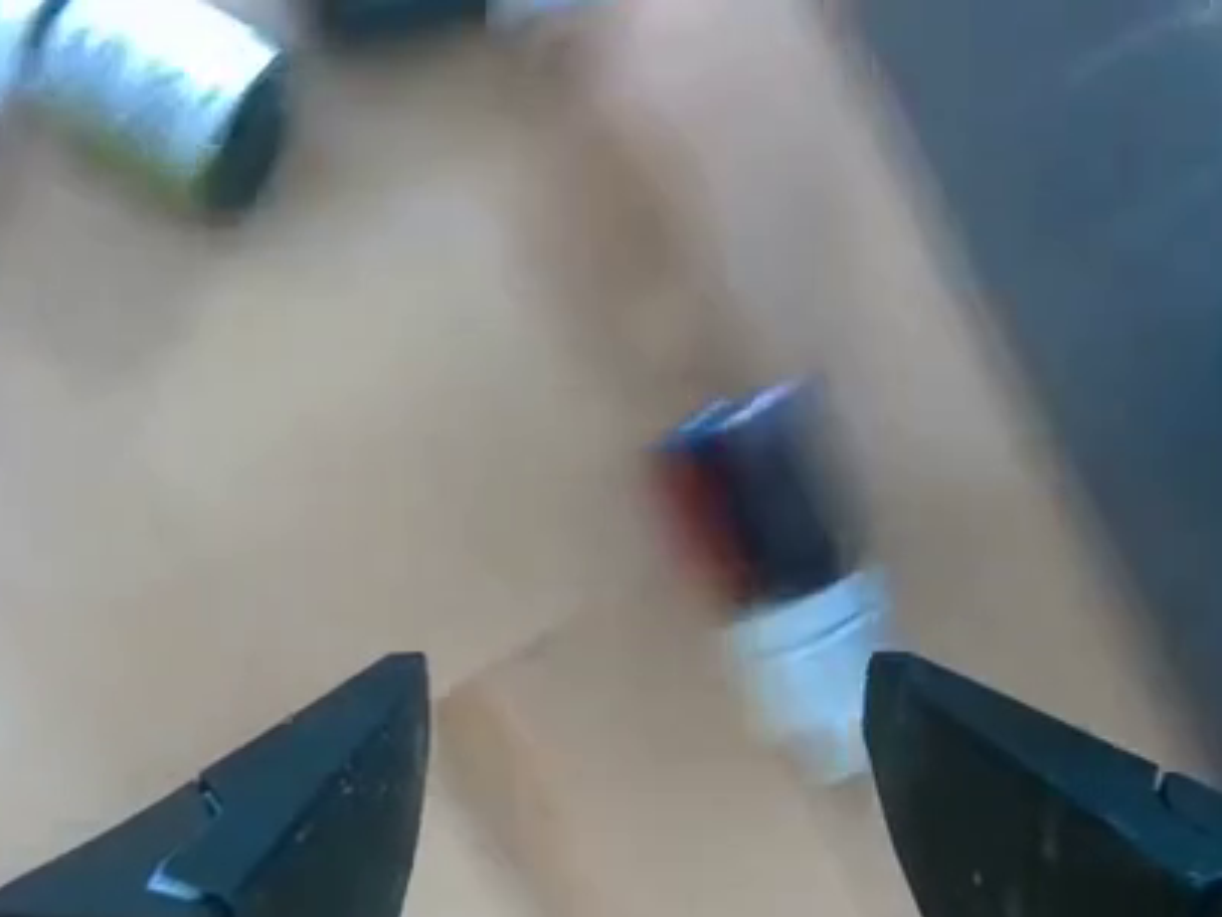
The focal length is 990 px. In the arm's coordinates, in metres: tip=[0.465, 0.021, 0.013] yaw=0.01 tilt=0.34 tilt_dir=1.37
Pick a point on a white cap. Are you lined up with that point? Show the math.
White cap: at (816, 665)
Going straight down, the gripper lands at: (644, 671)
Error right in the image ≈ 0.020 m
Error up in the image ≈ 0.003 m
Image right, in the arm's axes = (cos(yaw), sin(yaw)) = (cos(0.01), sin(0.01)) = (1.000, 0.010)
Image up, in the arm's axes = (-sin(yaw), cos(yaw)) = (-0.010, 1.000)
Move = error right × image right + error up × image up = 0.020 × (1.000, 0.010) + 0.003 × (-0.010, 1.000) = (0.020, 0.003) m
Goal = tip + move = (0.465, 0.021) + (0.020, 0.003) = (0.485, 0.024) m
Length of the move = √(0.020² + 0.003²) = 0.02022 m
Lined up (within 0.02 m)? 0.02022 ≥ 0.02, so no
